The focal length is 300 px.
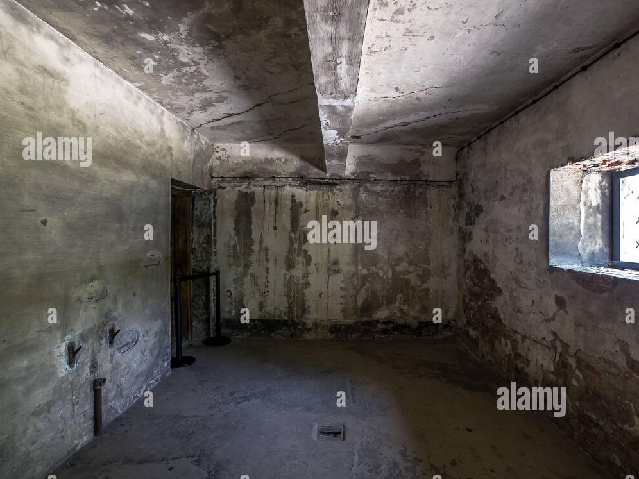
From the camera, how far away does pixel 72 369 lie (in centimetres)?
214

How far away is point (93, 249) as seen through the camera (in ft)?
7.84

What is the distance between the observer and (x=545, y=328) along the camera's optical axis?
2.37 metres

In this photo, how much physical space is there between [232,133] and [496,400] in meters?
4.20

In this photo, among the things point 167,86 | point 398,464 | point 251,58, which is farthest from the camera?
point 167,86

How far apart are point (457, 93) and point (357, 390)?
291cm

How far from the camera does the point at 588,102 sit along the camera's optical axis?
2061 mm

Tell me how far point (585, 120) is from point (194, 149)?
3981 millimetres

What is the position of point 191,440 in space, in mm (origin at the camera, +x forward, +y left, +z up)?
(2188, 922, -1490)

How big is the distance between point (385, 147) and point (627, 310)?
3357 millimetres

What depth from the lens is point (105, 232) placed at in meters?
2.52

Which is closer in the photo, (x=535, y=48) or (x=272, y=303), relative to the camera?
(x=535, y=48)

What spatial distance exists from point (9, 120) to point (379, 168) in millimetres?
3652

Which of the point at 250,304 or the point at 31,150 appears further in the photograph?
the point at 250,304

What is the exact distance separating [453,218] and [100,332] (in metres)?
4.28

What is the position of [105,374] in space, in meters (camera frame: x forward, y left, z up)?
(2.45, 1.66, -1.08)

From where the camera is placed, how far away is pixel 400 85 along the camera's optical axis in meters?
2.63

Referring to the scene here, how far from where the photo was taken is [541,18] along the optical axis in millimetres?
1752

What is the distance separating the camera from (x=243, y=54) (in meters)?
2.36

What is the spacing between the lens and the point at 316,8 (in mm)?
1367

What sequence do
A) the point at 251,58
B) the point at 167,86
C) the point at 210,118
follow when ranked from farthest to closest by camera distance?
1. the point at 210,118
2. the point at 167,86
3. the point at 251,58

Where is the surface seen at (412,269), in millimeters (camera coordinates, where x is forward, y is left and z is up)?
(4356, -1406, -467)

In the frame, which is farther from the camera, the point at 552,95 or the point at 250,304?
the point at 250,304
